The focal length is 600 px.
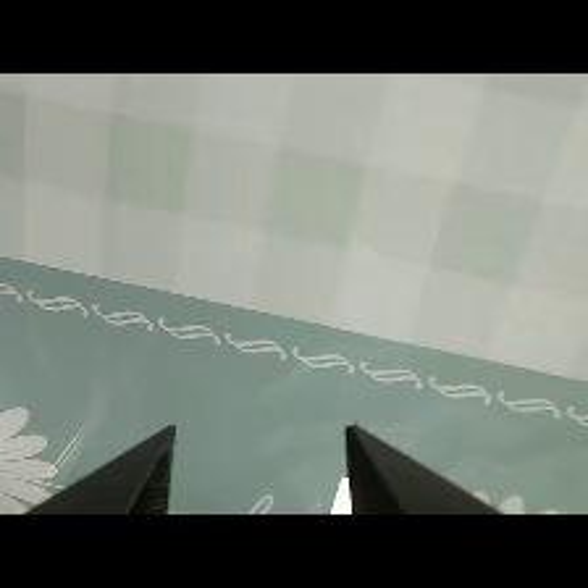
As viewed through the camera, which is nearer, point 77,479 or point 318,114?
point 318,114

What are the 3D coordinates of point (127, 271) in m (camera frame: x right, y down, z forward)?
(-0.066, -0.029, 0.312)

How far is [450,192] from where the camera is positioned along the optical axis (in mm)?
273

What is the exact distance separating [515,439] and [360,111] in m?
0.18

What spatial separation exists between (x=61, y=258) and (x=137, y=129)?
7.9 centimetres

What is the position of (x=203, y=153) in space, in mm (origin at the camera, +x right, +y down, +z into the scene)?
(-24, -81, 282)

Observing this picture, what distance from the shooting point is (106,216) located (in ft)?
0.99

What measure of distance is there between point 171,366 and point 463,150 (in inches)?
7.11

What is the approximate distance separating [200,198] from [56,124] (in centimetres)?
7.6

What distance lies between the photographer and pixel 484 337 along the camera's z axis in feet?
0.97

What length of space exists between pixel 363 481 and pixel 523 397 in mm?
167

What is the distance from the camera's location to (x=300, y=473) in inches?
13.41

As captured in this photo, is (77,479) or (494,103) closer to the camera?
(494,103)

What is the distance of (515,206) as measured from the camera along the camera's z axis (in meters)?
0.27

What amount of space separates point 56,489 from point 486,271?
27.8 cm

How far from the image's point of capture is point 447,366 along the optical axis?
0.30 metres

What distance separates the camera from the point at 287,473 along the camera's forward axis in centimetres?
34.2

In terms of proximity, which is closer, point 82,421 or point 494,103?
point 494,103

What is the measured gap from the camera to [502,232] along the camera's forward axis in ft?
0.91

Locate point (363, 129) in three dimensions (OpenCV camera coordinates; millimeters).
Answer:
(48, -88, 268)

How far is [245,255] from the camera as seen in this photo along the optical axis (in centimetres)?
29.9
